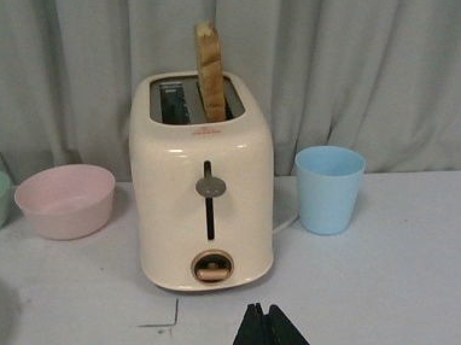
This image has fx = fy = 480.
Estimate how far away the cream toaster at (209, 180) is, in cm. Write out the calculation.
Actual size ≈ 12.3 cm
Edge pixels: (133, 180), (272, 180)
Size in pixels = 272 − 133 = 139 px
Distance from the camera = focal length × actual size ÷ size in pixels = 480 × 12.3 ÷ 139 = 42.5 cm
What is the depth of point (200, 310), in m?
0.454
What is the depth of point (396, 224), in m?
0.569
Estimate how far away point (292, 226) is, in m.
0.570
